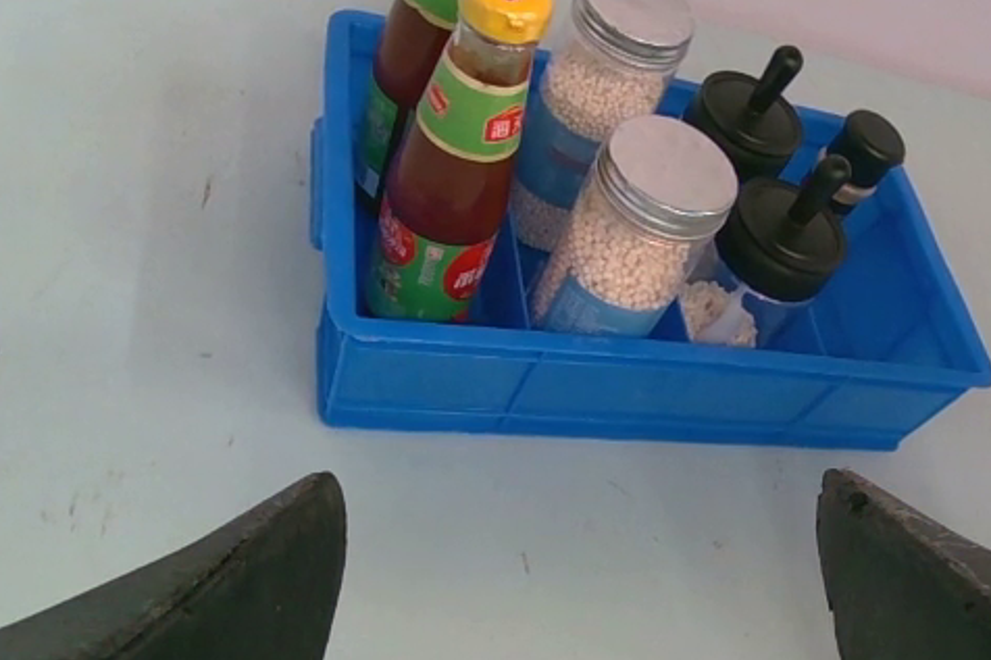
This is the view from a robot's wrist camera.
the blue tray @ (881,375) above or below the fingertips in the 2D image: above
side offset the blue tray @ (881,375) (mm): 148 to the right
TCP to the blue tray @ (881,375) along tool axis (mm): 206
